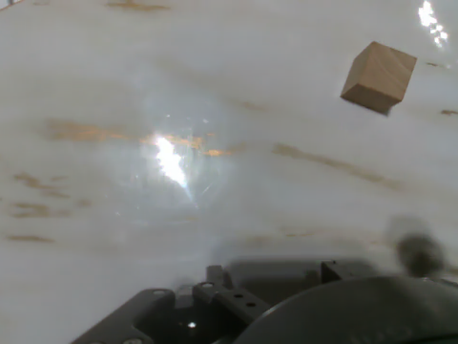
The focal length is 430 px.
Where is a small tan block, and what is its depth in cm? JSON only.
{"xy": [383, 66], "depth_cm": 26.2}
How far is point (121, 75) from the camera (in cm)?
29.1
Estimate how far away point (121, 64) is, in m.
0.292
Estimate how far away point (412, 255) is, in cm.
28.2
